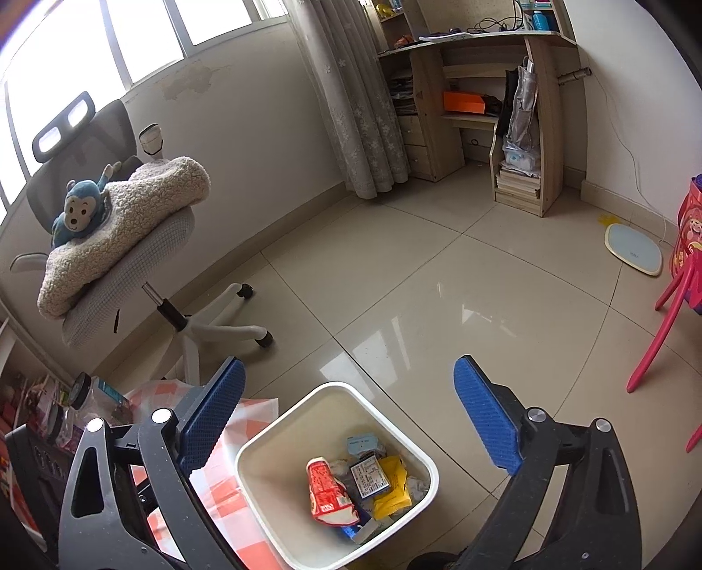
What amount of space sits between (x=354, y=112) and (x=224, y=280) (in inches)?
39.67

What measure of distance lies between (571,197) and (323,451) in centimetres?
133.1

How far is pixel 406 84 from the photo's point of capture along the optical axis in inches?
40.68

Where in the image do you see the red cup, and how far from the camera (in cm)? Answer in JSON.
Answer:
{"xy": [326, 492], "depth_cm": 29.1}

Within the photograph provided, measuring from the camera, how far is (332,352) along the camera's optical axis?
0.748m

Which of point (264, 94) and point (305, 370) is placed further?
point (264, 94)

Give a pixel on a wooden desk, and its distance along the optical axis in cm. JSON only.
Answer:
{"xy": [546, 124], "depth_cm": 61.2}

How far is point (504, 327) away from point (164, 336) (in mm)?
1413

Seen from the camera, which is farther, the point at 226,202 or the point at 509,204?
the point at 226,202

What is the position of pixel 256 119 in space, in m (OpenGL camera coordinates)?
(-0.444, 0.781, -1.036)

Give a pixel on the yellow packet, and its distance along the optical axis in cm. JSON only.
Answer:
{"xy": [393, 487], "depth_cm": 35.8}

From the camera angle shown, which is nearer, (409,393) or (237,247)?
(409,393)

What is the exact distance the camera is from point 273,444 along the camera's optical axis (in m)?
0.347

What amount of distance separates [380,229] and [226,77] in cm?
102.4

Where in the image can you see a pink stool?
[666,326]

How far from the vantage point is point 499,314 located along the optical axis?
2.138 ft

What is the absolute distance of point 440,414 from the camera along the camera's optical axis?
532mm

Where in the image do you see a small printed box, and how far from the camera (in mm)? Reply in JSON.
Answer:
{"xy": [369, 475], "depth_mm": 392}

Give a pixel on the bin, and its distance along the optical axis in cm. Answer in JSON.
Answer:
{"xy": [258, 473], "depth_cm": 32.9}

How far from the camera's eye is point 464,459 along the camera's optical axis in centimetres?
44.0

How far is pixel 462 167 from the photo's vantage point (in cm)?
133.9

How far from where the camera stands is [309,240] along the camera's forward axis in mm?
1236

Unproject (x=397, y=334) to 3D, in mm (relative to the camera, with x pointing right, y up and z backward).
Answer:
(127, -130, -724)
